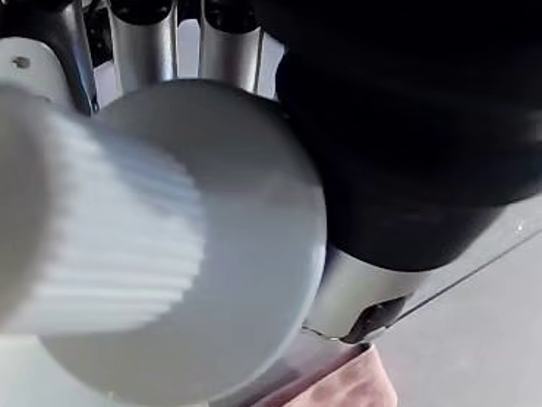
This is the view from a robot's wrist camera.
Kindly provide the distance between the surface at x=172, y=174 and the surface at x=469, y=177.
4.1 cm
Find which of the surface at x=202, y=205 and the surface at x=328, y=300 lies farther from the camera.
the surface at x=328, y=300
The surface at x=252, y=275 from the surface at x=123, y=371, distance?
2.4 cm
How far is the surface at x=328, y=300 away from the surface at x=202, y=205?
3.7 cm
